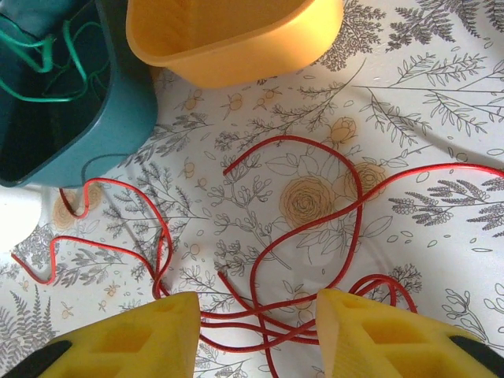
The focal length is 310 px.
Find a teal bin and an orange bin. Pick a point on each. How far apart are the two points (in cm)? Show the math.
Teal bin: at (87, 137), depth ≈ 23.0 cm
Orange bin: at (217, 43), depth ≈ 19.2 cm
Difference across the image ≈ 11.6 cm
Depth difference = 23.0 - 19.2 = 3.8 cm
Total distance = √(difference across the image² + depth difference²) = √(11.6² + 3.8²) = 12.2 cm
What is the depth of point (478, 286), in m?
0.165
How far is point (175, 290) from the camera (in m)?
0.247
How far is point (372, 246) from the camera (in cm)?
19.2
